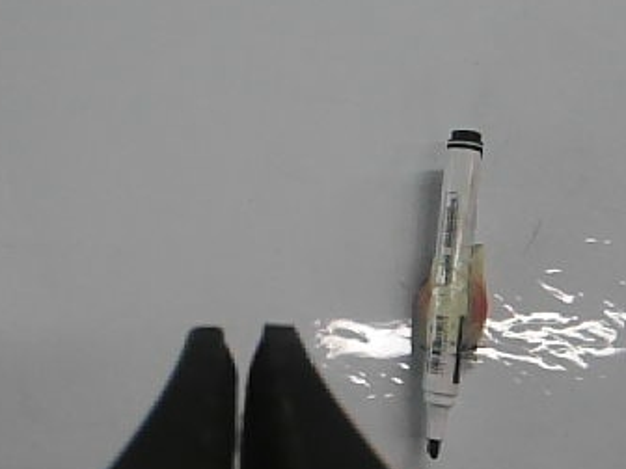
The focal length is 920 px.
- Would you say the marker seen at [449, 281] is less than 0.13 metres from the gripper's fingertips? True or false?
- false
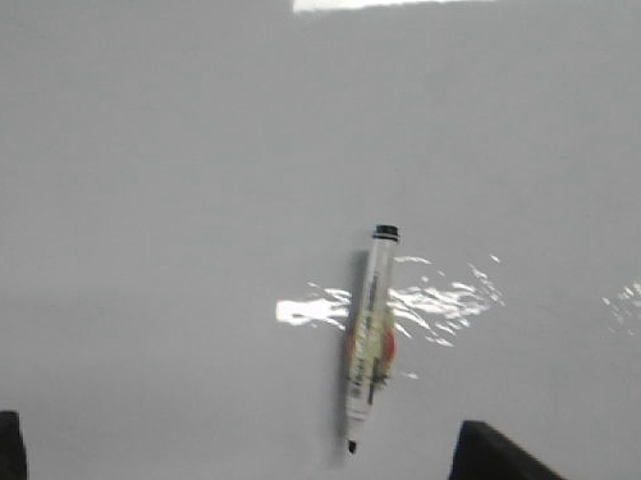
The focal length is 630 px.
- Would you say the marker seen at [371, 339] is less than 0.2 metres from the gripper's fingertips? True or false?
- false
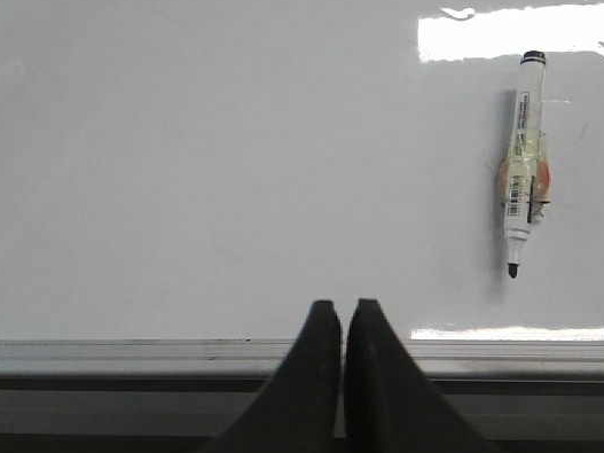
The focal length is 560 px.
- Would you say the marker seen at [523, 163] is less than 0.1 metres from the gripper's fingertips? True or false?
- false
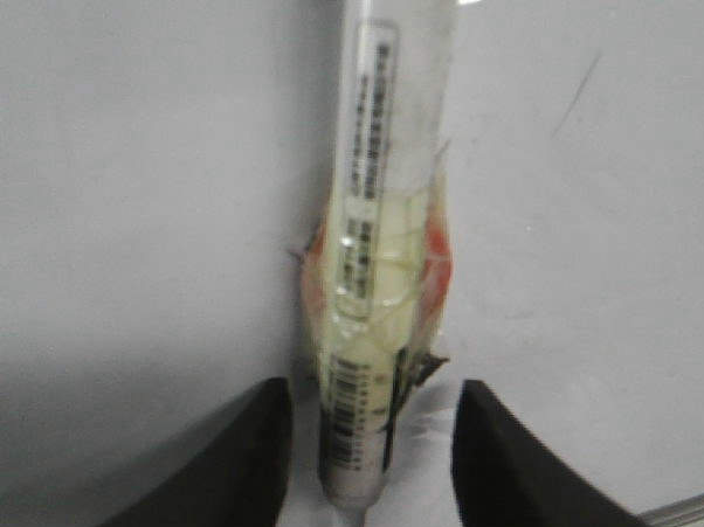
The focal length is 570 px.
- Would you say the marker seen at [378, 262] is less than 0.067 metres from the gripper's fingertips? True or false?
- true
